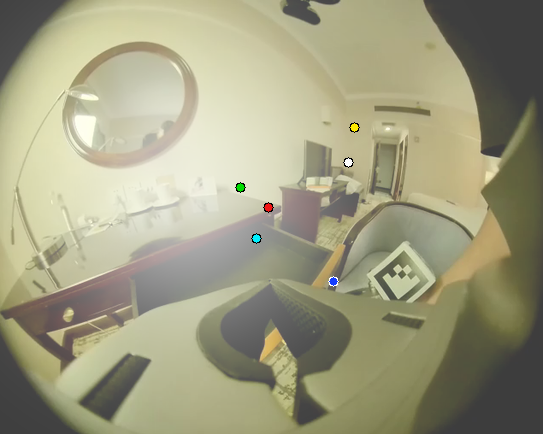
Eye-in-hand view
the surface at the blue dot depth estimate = 64.6 cm
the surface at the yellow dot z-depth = 248.6 cm
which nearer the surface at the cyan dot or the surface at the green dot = the surface at the cyan dot
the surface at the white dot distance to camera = 284.3 cm
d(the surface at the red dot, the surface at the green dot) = 57.4 cm
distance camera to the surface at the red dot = 51.4 cm
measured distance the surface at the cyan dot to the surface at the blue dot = 51.8 cm
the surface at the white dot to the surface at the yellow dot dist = 90.3 cm
